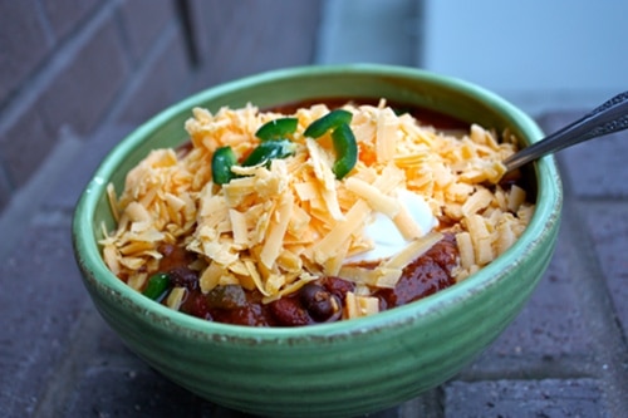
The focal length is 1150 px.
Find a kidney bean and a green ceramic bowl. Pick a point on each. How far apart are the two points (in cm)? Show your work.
Kidney bean: at (319, 303), depth ~ 35.0 cm
Green ceramic bowl: at (337, 347), depth ~ 32.2 cm
Gap in the image plane ~ 1.1 cm
Depth gap = 35.0 - 32.2 = 2.8 cm
Distance = sqrt(gap in the image plane**2 + depth gap**2) = sqrt(1.1**2 + 2.8**2) = 3.0 cm
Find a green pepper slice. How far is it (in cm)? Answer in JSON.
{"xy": [344, 151], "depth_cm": 37.9}
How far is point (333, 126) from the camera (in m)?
0.38
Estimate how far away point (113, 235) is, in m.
0.40
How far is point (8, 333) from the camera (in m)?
0.45
